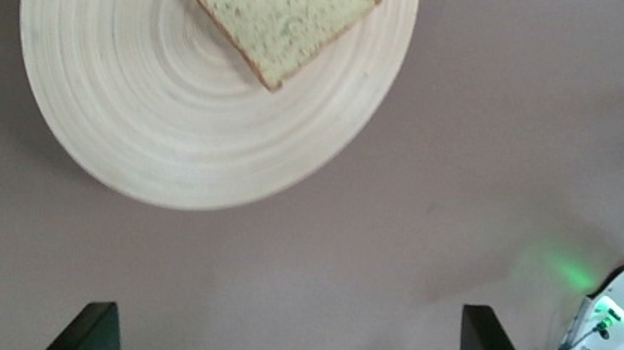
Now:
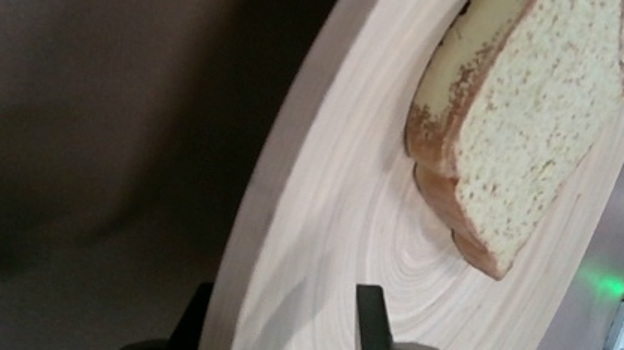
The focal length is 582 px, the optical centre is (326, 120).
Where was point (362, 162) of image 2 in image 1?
out of view
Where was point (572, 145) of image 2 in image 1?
[320, 16]
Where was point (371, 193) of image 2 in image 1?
out of view
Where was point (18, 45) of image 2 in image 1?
out of view
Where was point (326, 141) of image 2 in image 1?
out of view
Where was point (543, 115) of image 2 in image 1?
out of view
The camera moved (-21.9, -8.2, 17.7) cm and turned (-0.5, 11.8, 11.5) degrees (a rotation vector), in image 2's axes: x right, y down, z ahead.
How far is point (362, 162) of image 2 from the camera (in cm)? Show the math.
In image 1: out of view, so can't triangulate
Estimated depth ~ 16.8 cm
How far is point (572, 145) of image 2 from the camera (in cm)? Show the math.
In image 1: (320, 16)
Lens distortion: small
Corrected for the turn = (320, 16) rotated by (0.5, -11.8, -11.5) degrees = (177, 23)
Disparity in x = 177 - 572 = -395 px
Pixels from centre = 177 - 326 = -149 px
Depth = (focal length * move right - pixels from centre * move ahead) / disparity = (582 * (-21.9) - (-149) * 17.7) / (-395) = (-12745.8 - (-2637.3)) / (-395) = -10108.5 / (-395) = 25.6 cm
